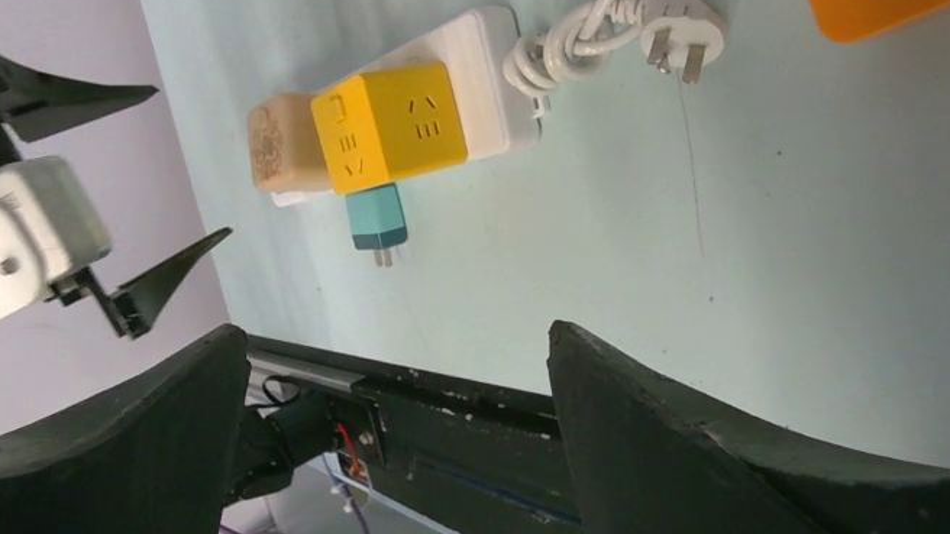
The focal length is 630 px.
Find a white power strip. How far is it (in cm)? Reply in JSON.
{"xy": [468, 44], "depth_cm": 33.6}
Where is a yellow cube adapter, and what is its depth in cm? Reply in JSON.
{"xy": [387, 120], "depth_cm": 32.9}
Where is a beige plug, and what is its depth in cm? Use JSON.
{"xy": [284, 148], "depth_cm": 39.1}
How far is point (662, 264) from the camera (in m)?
0.316
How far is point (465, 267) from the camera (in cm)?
43.8
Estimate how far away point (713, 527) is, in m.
0.070
